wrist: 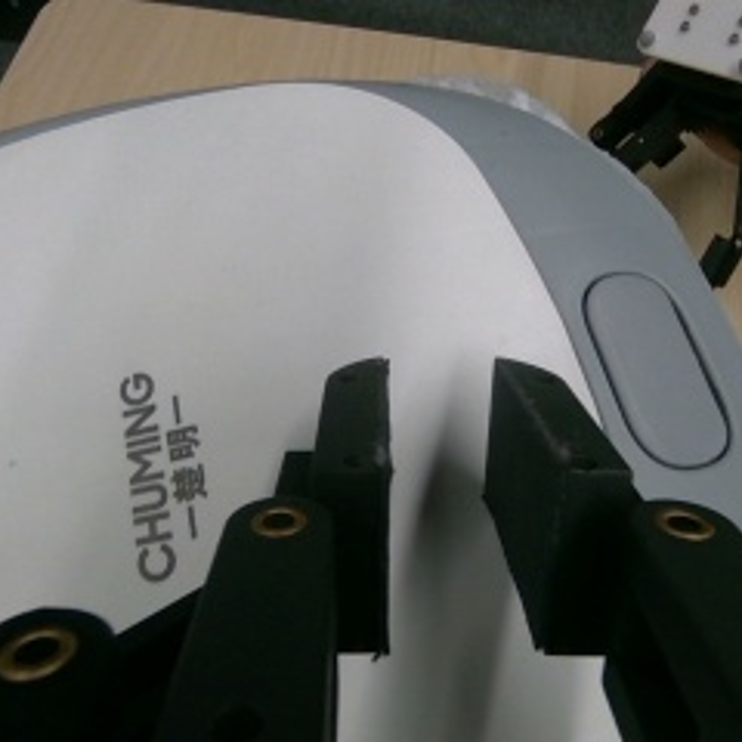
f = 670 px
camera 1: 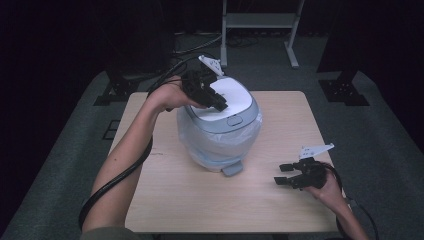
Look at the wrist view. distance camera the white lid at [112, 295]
13.6 centimetres.
